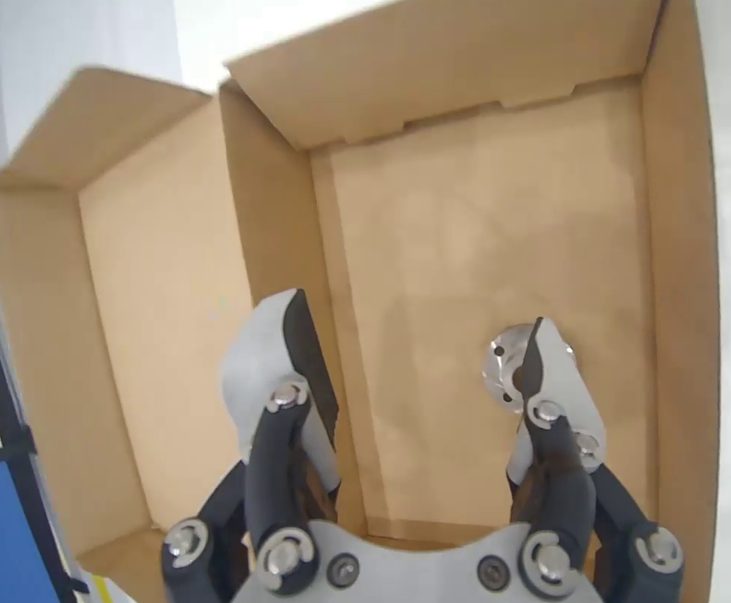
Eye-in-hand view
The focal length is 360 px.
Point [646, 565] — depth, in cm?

Point [646, 565] lies at roughly 6.2 cm from the camera.

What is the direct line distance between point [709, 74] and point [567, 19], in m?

As the crow flies, point [709, 74] to point [567, 19] is 0.085 m.

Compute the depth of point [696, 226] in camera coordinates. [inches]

From where the picture was taken, point [696, 226] is about 5.1 in away.

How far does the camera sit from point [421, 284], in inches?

The distance between the lens and point [421, 284] is 9.1 in.

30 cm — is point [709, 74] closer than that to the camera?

Yes

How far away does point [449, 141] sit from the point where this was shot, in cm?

Relative to the camera, point [449, 141] sits at a depth of 21.7 cm.

